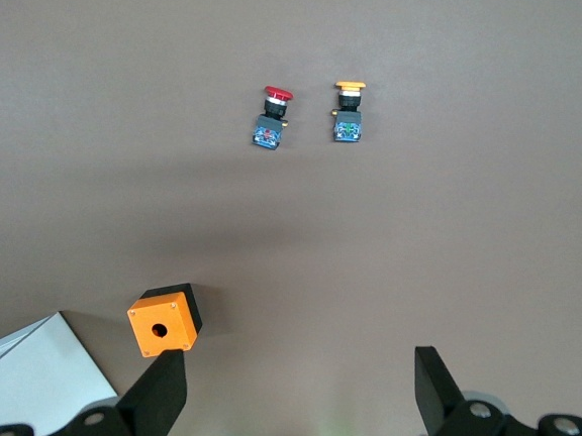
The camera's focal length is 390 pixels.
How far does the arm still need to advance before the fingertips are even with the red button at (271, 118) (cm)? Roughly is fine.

37

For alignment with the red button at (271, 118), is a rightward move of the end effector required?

Nope.

